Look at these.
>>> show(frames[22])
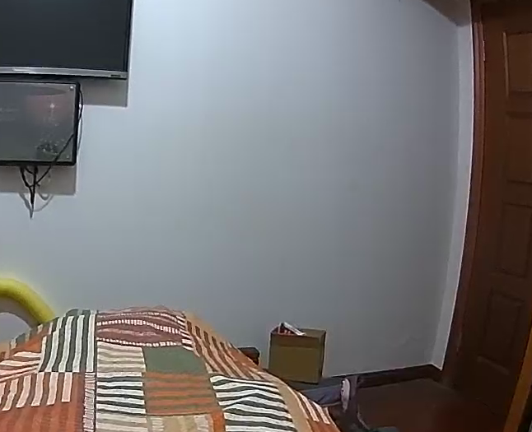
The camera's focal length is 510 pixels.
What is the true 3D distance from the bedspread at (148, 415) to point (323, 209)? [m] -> ~1.56 m
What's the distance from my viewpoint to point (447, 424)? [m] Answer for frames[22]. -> 2.09 m or so.
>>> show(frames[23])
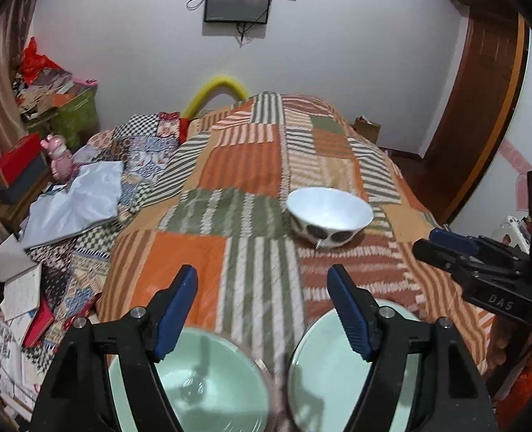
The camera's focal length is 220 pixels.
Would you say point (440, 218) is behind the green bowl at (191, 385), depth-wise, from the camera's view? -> Yes.
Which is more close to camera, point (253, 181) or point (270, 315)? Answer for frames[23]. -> It looks like point (270, 315) is nearer.
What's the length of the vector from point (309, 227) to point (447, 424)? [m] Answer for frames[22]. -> Roughly 1.10 m in a straight line.
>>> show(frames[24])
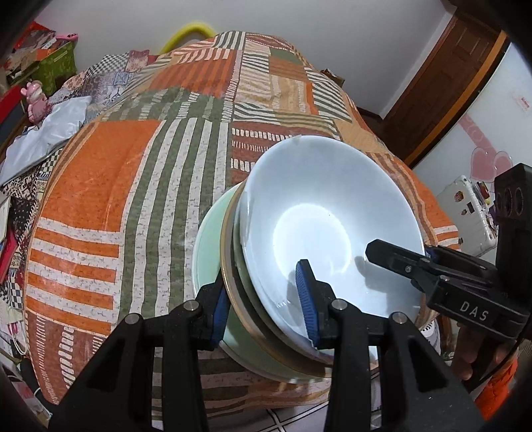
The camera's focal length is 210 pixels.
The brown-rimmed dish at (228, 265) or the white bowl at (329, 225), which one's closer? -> The brown-rimmed dish is the nearer one.
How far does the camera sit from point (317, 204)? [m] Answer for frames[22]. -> Around 2.15 m.
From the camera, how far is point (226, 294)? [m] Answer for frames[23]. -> Estimated at 0.26 m.
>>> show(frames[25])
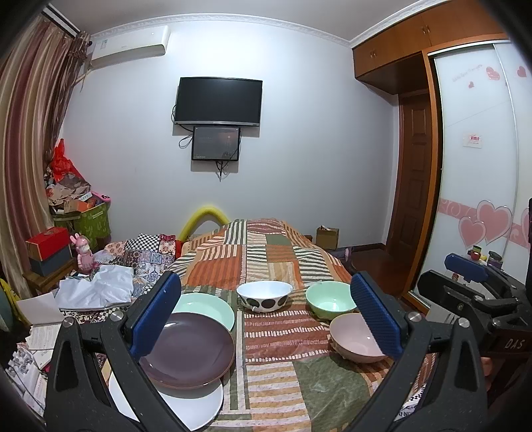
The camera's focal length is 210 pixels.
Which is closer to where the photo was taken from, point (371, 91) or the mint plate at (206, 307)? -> That's the mint plate at (206, 307).
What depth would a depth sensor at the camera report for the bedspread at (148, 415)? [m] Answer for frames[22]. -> Roughly 0.71 m from the viewpoint.
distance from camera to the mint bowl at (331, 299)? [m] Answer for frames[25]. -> 0.52 m.
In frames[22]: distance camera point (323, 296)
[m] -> Somewhere near 2.22 m.
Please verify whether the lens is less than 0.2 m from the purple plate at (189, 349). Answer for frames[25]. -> No.
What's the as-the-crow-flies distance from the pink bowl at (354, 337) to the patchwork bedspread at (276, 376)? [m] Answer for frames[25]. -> About 0.19 m, straight-line.
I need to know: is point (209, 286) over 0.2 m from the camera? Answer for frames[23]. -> Yes.
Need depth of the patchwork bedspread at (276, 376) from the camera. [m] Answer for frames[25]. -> The camera is 0.27 m from the patchwork bedspread at (276, 376).
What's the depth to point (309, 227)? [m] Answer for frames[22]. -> 2.14 m or so.
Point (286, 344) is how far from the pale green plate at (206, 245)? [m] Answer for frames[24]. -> Somewhere around 0.09 m.
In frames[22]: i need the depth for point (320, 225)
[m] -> I'd say 2.17 m.
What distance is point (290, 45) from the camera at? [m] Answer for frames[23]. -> Somewhere near 1.17 m.
